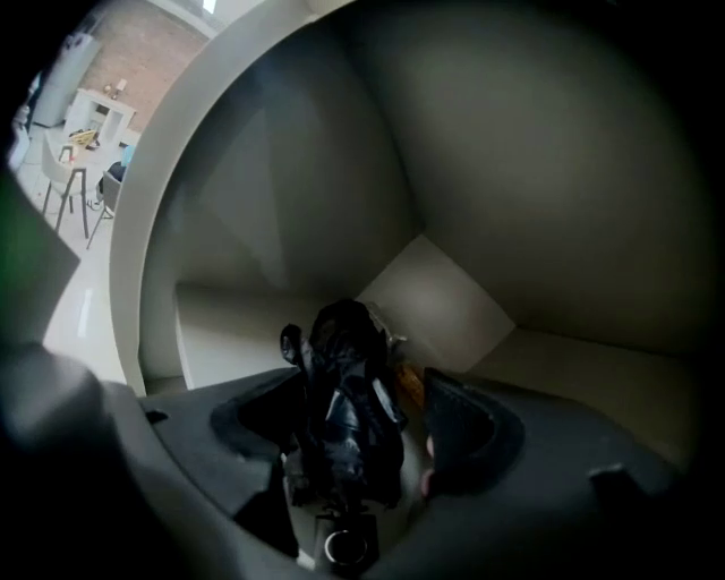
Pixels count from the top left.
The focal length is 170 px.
Operator: I'd like the distance from the camera to the point at (x=486, y=291).
Robot: about 29.0 centimetres
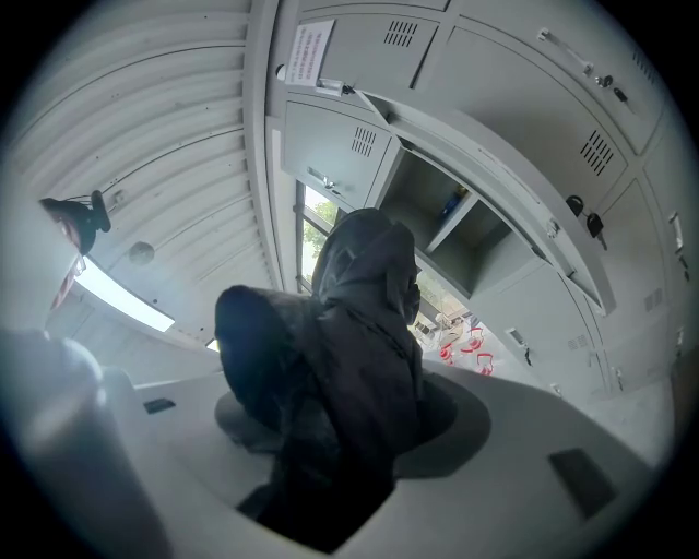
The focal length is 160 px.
Operator: I'd like the distance from the camera to the point at (x=212, y=217).
Robot: about 138.4 centimetres
